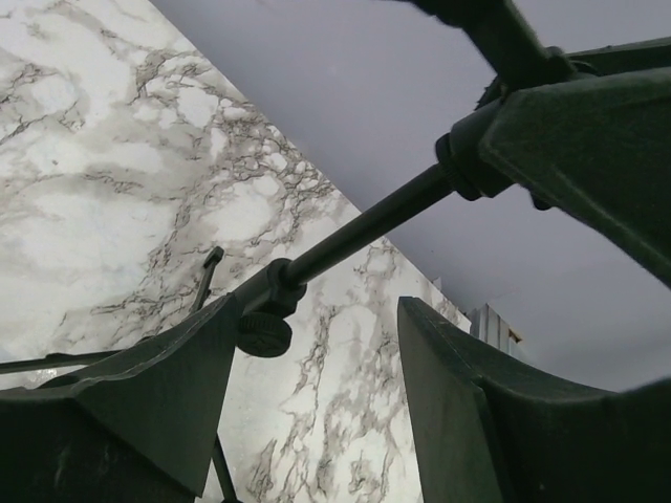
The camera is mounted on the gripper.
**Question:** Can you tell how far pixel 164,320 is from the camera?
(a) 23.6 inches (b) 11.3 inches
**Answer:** b

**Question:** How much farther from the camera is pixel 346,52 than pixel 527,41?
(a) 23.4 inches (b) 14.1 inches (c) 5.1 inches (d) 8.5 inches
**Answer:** b

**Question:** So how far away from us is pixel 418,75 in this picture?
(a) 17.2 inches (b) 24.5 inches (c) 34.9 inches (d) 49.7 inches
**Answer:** a

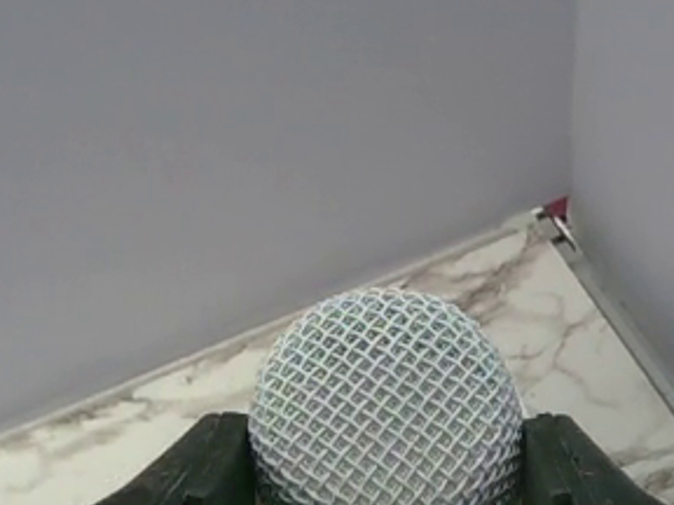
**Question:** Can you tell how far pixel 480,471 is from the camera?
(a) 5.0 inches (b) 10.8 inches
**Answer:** a

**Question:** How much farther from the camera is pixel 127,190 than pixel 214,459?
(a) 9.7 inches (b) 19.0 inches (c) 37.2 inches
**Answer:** b

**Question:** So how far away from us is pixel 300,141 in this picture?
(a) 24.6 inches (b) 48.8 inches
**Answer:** a

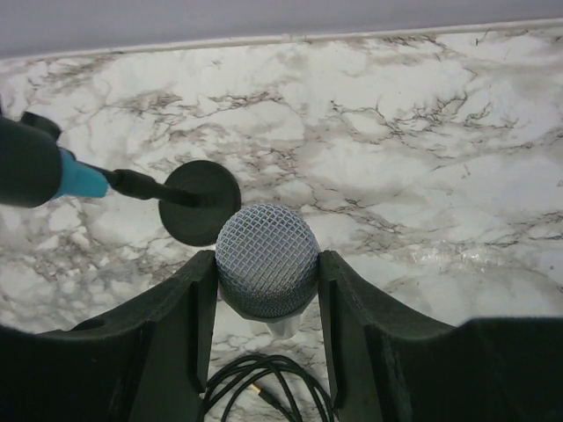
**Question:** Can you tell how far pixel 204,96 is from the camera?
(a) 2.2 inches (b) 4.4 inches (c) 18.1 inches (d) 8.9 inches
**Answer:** c

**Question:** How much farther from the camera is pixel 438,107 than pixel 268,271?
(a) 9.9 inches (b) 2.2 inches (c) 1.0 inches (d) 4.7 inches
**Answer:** a

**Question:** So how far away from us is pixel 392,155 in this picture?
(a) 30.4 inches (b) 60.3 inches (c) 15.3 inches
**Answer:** c

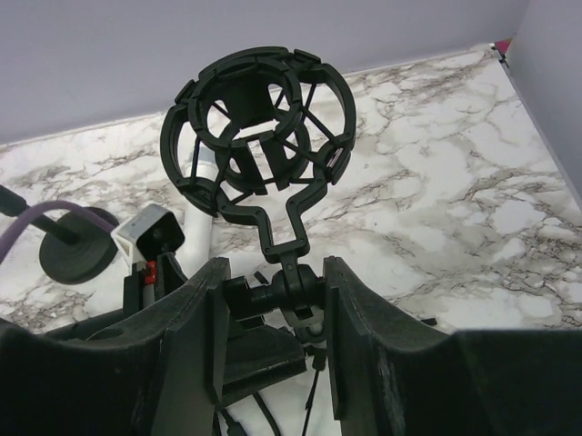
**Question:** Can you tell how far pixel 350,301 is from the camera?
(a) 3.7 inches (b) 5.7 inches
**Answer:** a

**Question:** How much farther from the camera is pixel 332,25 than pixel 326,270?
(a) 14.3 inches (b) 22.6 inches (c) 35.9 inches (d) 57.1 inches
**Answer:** a

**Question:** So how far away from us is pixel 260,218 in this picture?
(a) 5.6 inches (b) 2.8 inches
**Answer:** a

